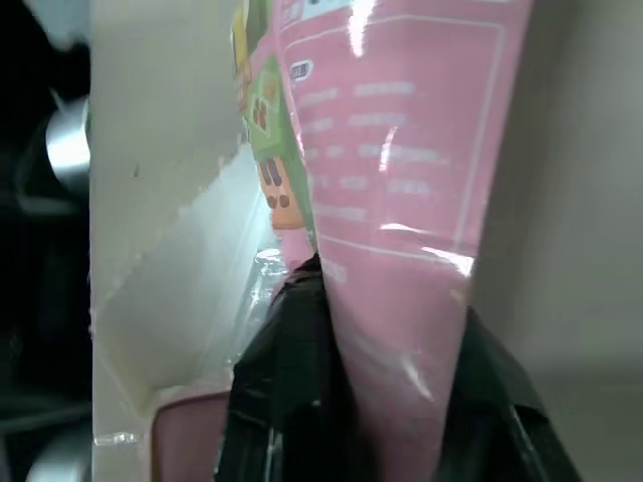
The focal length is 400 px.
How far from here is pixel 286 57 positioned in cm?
6.4

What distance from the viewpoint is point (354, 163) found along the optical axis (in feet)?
0.192

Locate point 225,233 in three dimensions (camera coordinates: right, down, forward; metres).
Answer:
(-0.028, -0.003, 0.122)

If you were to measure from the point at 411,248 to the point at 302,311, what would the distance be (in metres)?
0.020

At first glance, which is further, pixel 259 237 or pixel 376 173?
pixel 259 237

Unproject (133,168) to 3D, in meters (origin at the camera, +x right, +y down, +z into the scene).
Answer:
(-0.062, -0.025, 0.132)

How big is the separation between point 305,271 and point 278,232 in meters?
0.029

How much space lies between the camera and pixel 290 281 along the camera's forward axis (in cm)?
7.7

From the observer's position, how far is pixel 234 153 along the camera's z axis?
0.126 meters

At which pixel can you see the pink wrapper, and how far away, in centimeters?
(401, 181), 5.5 centimeters

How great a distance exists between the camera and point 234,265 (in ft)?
0.392

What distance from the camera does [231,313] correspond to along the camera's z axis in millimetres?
116

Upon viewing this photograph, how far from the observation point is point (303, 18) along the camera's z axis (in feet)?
0.198

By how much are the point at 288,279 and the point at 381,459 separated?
0.038 metres

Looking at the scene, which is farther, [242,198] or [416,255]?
[242,198]

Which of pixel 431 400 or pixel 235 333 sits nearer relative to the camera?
pixel 431 400

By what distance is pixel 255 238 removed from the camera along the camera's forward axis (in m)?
0.120

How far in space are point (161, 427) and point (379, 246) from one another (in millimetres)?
61
